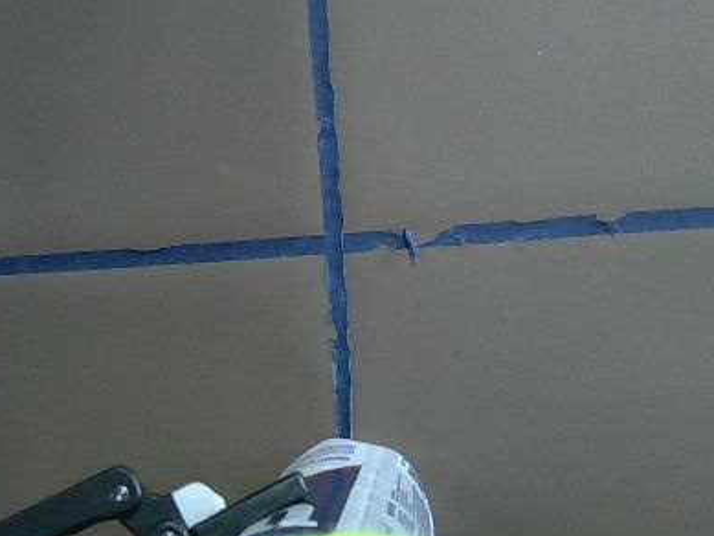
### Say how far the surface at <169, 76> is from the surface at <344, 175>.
0.11 metres

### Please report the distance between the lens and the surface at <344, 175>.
0.43 metres

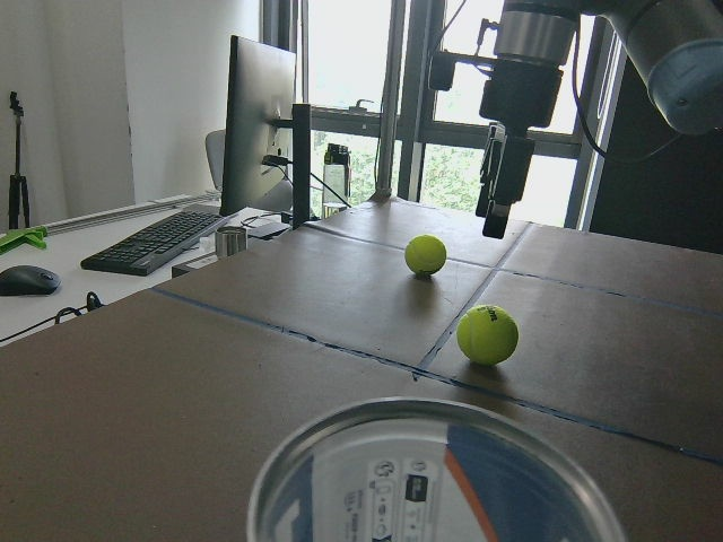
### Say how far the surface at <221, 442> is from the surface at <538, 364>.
0.36 metres

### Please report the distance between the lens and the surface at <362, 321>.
0.68 metres

